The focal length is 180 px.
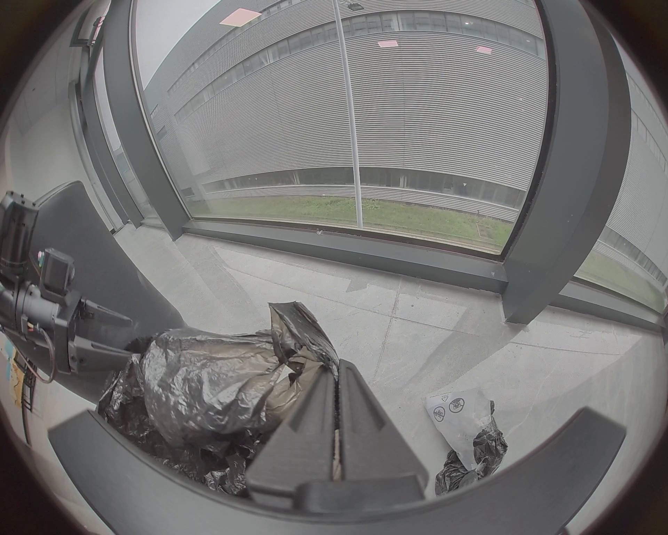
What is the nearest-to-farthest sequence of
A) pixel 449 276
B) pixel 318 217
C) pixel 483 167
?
pixel 483 167
pixel 449 276
pixel 318 217

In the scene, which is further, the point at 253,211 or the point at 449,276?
the point at 253,211

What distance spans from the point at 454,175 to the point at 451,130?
93 mm

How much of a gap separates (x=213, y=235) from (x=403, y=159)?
2.639 ft

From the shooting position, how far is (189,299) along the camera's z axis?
1.599 ft

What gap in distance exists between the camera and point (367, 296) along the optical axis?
0.42m

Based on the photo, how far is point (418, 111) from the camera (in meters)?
0.26

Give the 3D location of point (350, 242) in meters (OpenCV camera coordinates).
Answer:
(0.046, -0.069, 0.491)

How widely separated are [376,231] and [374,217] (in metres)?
0.04

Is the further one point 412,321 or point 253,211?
point 253,211

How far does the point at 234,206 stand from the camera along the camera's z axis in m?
0.66

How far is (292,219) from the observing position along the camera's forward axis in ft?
1.95

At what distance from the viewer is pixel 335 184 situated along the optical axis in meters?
0.45

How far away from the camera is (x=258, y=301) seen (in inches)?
17.65

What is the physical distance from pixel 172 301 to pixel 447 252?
0.86 meters

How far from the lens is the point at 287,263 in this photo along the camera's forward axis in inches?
21.23

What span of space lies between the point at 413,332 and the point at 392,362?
7.6 centimetres

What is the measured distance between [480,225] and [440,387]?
363mm

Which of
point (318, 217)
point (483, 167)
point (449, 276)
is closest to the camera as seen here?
point (483, 167)

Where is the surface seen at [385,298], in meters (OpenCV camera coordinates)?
(0.119, 0.069, 0.404)

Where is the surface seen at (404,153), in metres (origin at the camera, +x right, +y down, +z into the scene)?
(0.150, -0.240, 0.327)

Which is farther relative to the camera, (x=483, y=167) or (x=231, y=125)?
(x=231, y=125)

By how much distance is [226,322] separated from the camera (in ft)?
1.35
